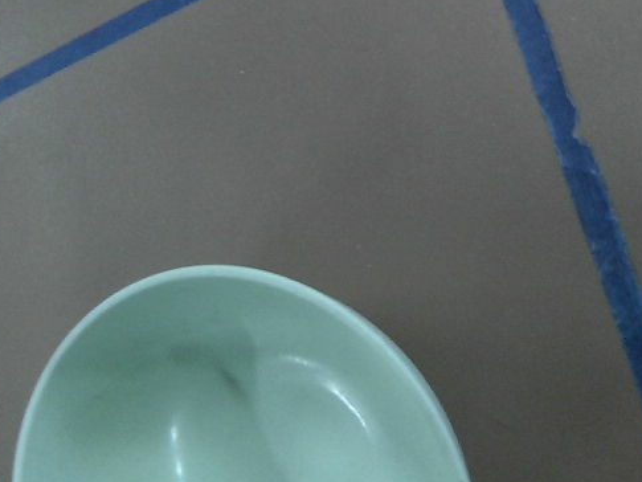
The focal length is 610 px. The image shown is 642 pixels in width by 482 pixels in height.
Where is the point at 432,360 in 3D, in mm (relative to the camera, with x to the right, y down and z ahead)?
(35, 38, 196)

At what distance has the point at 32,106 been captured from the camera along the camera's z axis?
0.861ft

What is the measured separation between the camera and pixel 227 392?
0.210 metres

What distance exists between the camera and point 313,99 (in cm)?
21.4

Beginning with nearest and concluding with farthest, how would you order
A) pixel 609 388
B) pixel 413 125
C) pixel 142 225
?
pixel 609 388, pixel 413 125, pixel 142 225

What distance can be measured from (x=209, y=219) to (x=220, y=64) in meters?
0.058

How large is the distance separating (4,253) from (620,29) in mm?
250

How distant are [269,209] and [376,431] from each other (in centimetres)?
8.3

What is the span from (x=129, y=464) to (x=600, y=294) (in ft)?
0.521

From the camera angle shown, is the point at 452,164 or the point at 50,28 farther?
the point at 50,28

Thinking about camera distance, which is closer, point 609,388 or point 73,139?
point 609,388

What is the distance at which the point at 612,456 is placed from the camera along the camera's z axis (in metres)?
0.176

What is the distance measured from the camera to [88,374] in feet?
0.628

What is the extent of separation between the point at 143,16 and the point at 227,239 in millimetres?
97

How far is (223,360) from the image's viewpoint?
0.207 meters

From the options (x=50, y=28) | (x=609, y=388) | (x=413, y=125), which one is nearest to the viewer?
(x=609, y=388)

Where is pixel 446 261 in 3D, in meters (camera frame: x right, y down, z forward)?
(0.040, 0.007, 0.195)

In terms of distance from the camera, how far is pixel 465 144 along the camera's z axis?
193 millimetres

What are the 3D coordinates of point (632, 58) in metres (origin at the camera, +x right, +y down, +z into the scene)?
(0.092, -0.054, 0.176)

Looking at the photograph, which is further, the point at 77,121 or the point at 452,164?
the point at 77,121

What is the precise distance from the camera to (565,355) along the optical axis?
0.593 feet

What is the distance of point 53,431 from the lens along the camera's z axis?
0.628ft

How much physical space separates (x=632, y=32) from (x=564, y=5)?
0.84 inches
